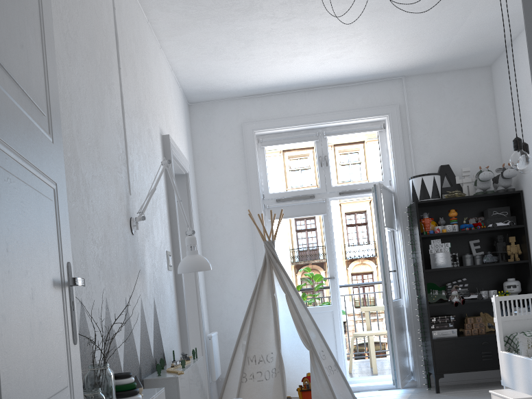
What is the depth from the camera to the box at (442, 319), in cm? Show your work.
Edge pixels: (430, 320), (455, 319)
Actual size parallel to the image plane ≈ 22.3 cm
Size in the image = √((455 - 430)² + (320 - 319)²) = 25 px
Focal length ≈ 610 px
Depth = focal length × actual size / size in the image = 610 × 22.3 / 25 = 544.1 cm
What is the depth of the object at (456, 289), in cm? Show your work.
Edge pixels: (455, 280), (461, 303)
Actual size parallel to the image plane ≈ 22.0 cm
Size in the image = √((461 - 455)² + (303 - 280)²) = 24 px
Depth = focal length × actual size / size in the image = 610 × 22.0 / 24 = 559.2 cm
